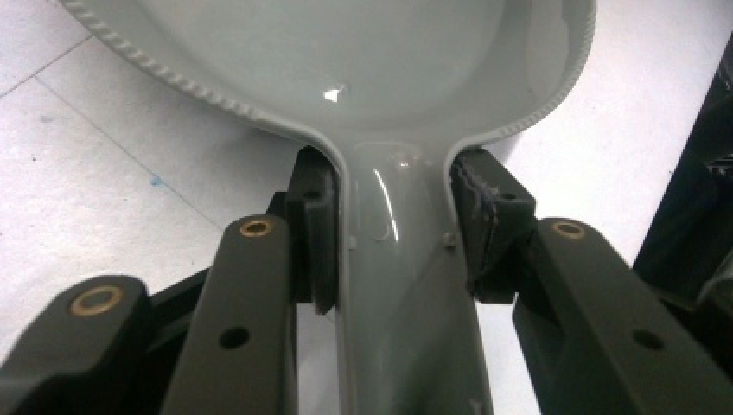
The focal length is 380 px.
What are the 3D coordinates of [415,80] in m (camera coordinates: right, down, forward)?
(0.017, -0.045, 0.133)

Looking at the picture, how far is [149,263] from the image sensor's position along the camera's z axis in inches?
4.07

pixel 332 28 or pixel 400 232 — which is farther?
pixel 332 28

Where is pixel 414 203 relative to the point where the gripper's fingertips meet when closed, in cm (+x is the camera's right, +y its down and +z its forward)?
(0.7, 0.3, -1.4)

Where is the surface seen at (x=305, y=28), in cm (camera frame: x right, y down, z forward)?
(-2.0, -5.8, 12.2)

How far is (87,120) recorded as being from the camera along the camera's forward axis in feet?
0.347

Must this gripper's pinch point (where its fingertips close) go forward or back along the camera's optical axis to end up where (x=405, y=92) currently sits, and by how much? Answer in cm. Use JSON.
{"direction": "forward", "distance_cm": 2.3}

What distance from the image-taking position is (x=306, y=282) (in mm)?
84

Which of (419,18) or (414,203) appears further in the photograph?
(419,18)

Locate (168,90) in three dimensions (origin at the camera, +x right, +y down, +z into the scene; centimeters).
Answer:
(-6.1, -3.6, 11.4)

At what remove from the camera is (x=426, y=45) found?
0.138 meters

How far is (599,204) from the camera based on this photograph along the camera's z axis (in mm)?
160

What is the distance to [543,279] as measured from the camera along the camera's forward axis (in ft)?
0.229

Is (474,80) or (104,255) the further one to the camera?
(474,80)

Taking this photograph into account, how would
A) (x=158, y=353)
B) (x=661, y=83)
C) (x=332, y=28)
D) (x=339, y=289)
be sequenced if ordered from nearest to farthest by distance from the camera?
(x=158, y=353) → (x=339, y=289) → (x=332, y=28) → (x=661, y=83)

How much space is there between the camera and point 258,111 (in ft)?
0.289

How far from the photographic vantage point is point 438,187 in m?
0.096

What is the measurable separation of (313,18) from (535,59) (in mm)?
76

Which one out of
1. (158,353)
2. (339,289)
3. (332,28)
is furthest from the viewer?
(332,28)

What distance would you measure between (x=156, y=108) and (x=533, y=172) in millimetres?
137

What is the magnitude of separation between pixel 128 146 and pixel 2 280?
0.045 meters

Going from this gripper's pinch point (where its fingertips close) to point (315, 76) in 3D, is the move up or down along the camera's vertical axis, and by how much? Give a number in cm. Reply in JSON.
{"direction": "up", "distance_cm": 3.7}

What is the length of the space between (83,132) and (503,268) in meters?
0.117

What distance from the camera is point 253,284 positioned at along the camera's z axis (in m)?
0.062

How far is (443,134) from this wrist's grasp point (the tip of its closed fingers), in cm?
2.5

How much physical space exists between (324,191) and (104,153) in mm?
70

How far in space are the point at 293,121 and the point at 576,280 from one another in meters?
0.068
